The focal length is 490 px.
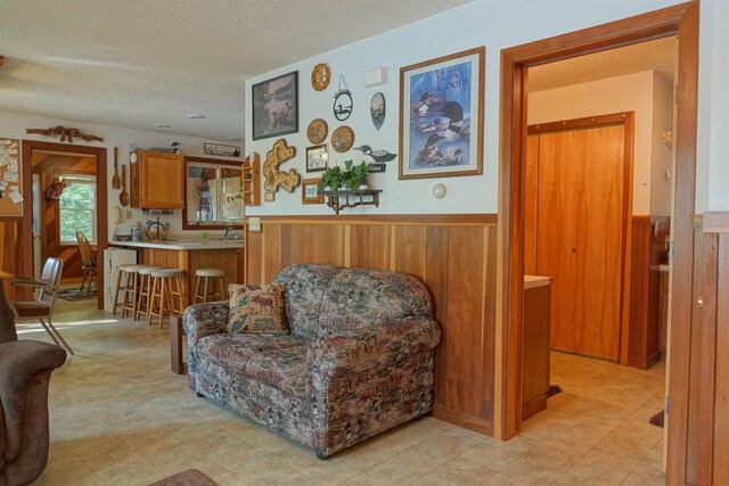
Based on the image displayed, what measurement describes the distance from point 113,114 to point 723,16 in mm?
5996

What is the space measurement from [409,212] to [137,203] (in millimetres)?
4922

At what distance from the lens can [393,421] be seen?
8.95 feet

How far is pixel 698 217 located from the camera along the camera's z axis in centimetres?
209

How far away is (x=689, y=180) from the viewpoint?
6.97 feet

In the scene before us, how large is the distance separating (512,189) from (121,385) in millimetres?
3021

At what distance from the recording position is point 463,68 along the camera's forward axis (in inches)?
113

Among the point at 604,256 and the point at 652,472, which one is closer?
the point at 652,472

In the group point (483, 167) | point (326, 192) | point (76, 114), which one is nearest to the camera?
point (483, 167)

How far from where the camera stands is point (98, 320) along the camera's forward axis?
5879 millimetres

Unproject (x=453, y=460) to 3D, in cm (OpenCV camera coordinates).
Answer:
(45, 110, 249)

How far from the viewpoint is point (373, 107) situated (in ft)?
11.1

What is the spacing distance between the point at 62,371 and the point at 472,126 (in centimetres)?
359

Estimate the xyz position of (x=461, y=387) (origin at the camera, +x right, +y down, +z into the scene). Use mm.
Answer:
(577, 857, 2920)

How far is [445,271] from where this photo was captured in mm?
3004

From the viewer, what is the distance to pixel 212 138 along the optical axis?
24.8ft

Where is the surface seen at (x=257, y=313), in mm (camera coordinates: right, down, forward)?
(-719, 477, 3324)

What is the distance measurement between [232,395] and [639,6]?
9.69 ft

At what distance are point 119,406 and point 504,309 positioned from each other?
2482 mm

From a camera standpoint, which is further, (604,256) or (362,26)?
(604,256)

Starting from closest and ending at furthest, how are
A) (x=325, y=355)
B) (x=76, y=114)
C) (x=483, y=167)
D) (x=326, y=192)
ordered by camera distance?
(x=325, y=355) → (x=483, y=167) → (x=326, y=192) → (x=76, y=114)

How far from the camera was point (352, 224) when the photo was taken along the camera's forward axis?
3.53 metres

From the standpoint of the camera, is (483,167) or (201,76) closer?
(483,167)
